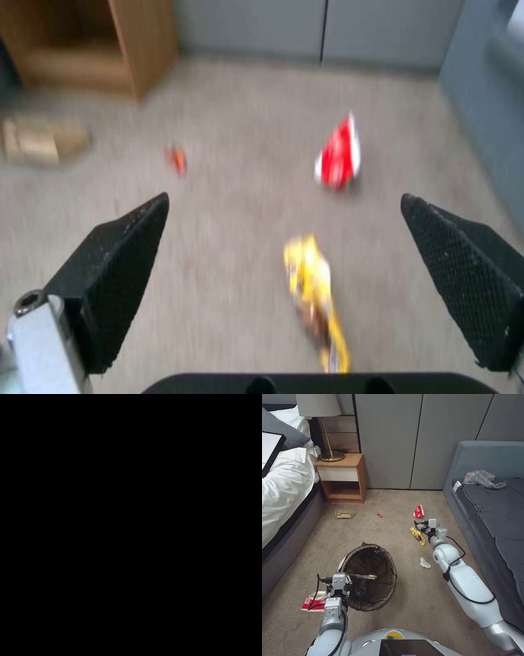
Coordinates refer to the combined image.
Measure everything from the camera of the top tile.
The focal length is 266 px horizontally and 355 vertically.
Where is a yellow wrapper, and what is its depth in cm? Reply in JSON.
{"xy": [316, 302], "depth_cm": 40.2}
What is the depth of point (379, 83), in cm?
89.3
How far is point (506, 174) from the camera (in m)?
0.528
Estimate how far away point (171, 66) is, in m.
0.986
